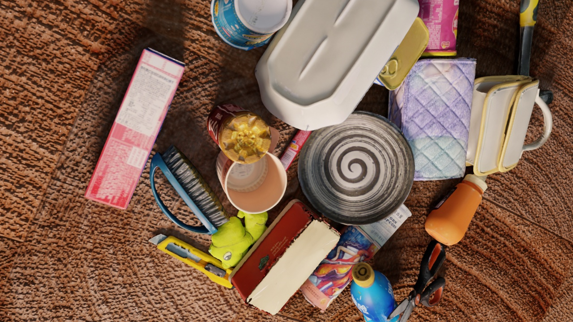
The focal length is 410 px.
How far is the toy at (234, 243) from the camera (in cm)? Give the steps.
Edges: (267, 212), (222, 265)
Actual size across the view ≈ 10.7 cm
Size in the image = sqrt((267 - 222)^2 + (265 - 212)^2) = 70 px
Distance = focal length * actual size / size in the image = 410 * 10.7 / 70 = 62.7 cm
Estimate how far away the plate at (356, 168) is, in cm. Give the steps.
Edges: (297, 168), (414, 168)
Actual size across the view ≈ 18.3 cm
Size in the image = 414 - 297 = 117 px
Distance = focal length * actual size / size in the image = 410 * 18.3 / 117 = 64.1 cm
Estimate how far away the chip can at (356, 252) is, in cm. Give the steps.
Edges: (403, 204), (312, 305)
Actual size across the view ≈ 22.2 cm
Size in the image = sqrt((403 - 312)^2 + (305 - 204)^2) = 136 px
Distance = focal length * actual size / size in the image = 410 * 22.2 / 136 = 66.9 cm
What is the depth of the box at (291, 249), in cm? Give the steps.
Edges: (317, 216), (245, 302)
Actual size across the view ≈ 17.3 cm
Size in the image = sqrt((317 - 245)^2 + (302 - 216)^2) = 112 px
Distance = focal length * actual size / size in the image = 410 * 17.3 / 112 = 63.3 cm
